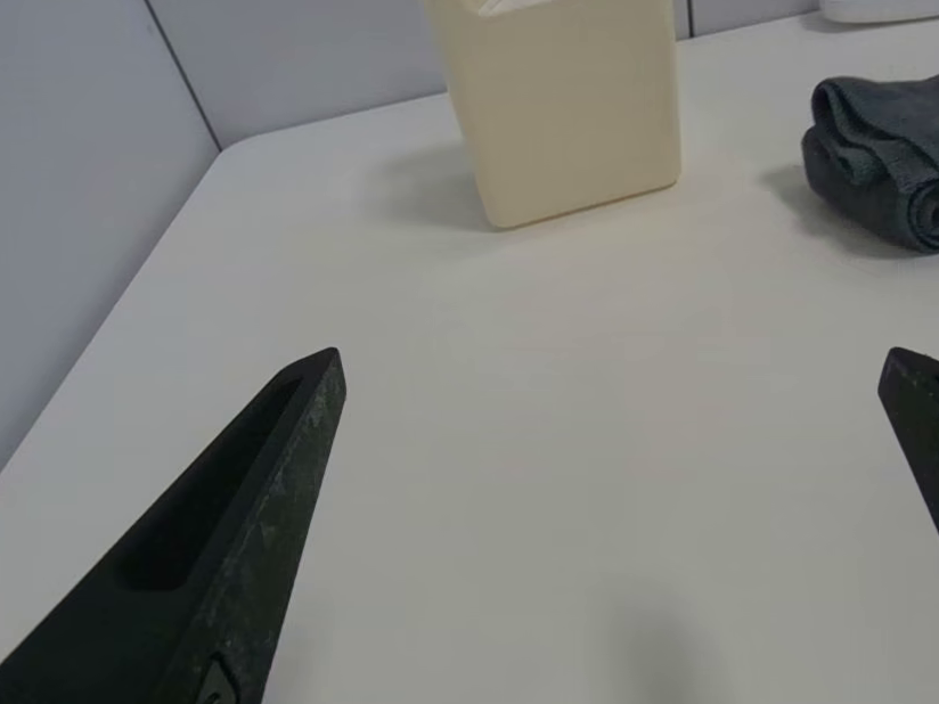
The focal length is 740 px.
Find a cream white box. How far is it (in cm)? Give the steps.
Position in the image: (554, 39)
Edge pixels: (451, 100), (676, 88)
Apparent size = sqrt((676 - 451)**2 + (100 - 88)**2) = 225 px
True size ~ 10.9 cm
Distance from the camera = focal length * true size / apparent size = 740 * 10.9 / 225 = 35.8 cm
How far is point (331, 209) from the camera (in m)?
0.47
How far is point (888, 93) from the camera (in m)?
0.33
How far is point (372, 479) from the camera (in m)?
0.28
